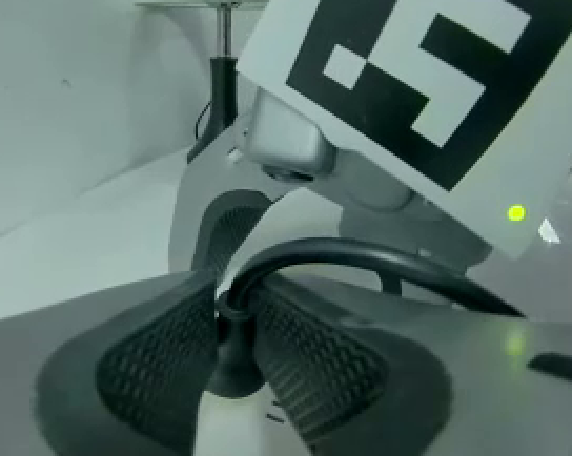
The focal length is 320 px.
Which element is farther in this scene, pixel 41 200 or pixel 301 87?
pixel 41 200

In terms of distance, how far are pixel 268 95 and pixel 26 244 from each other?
261mm

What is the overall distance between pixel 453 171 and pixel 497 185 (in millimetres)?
13

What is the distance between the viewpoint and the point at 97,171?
316mm

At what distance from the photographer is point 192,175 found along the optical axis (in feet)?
0.462

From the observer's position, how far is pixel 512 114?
7.0cm

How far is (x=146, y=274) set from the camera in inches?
8.98

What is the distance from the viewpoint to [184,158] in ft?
1.309

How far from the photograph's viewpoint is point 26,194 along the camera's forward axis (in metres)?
0.240

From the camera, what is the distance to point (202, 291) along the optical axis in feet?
0.290

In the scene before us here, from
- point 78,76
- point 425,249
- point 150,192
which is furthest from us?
point 150,192

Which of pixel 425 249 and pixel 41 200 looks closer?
pixel 425 249

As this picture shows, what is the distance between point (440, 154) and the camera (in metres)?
0.086

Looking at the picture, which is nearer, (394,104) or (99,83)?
(394,104)

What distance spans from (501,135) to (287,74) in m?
0.063

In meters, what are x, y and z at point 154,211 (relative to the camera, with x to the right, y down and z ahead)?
(-0.127, -0.012, 0.297)

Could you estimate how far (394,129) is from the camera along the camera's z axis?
8.7 cm

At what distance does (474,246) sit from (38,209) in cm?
33.9

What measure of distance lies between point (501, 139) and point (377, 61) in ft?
0.128

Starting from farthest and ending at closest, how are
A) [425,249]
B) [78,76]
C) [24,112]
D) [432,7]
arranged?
[78,76], [24,112], [425,249], [432,7]

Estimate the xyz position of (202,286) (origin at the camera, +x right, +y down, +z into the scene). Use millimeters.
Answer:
(-22, 17, 89)

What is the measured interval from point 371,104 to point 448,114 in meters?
0.022

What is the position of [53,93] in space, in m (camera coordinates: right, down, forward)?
(-0.219, -0.115, 0.230)
